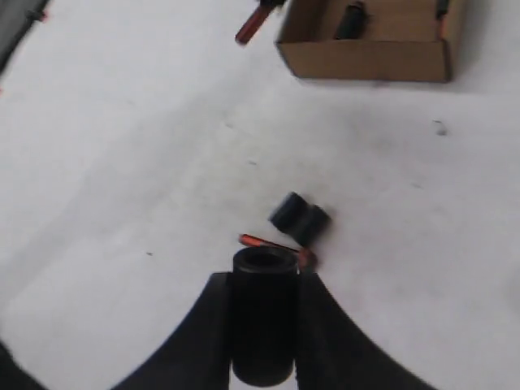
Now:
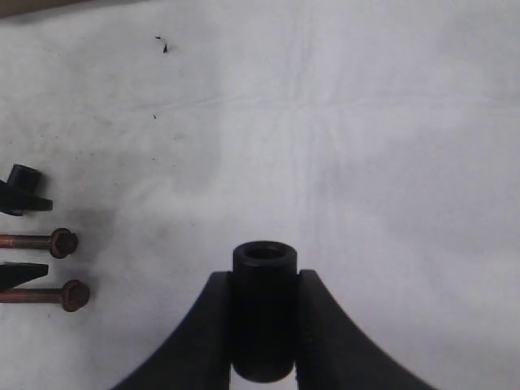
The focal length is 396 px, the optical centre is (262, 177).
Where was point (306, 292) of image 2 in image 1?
on the gripper
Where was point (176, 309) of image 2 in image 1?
hidden
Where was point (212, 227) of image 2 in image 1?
[342, 271]
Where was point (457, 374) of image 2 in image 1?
out of view
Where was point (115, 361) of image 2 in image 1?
hidden
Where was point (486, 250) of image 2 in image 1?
out of view
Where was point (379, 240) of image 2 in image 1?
[508, 339]
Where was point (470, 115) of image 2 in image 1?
out of view
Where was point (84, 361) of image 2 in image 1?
hidden
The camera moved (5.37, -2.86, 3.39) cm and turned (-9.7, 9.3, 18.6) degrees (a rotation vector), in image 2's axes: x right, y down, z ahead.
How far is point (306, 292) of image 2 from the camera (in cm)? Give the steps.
In image 1: it moves with the camera, so can't triangulate
Depth ≈ 9.8 cm
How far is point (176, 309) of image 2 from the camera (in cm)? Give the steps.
In image 1: hidden, so can't triangulate
Depth ≈ 25.7 cm
